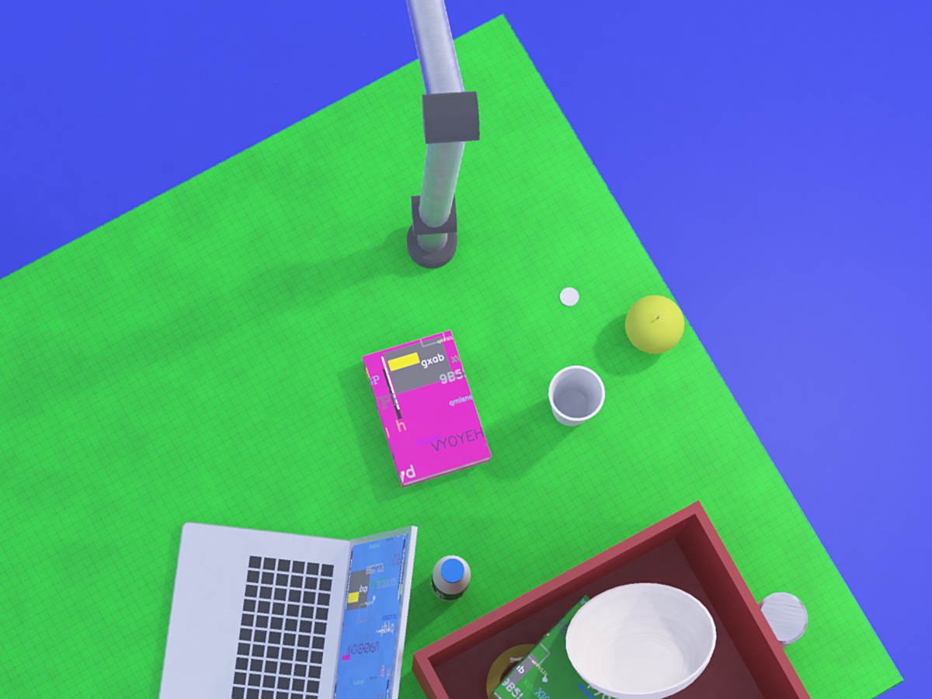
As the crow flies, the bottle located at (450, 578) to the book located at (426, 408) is twenty-six centimetres.
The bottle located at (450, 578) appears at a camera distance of three hundred one centimetres.
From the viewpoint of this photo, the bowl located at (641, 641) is two hundred ninety-eight centimetres away.
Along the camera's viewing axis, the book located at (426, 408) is three hundred sixteen centimetres out.
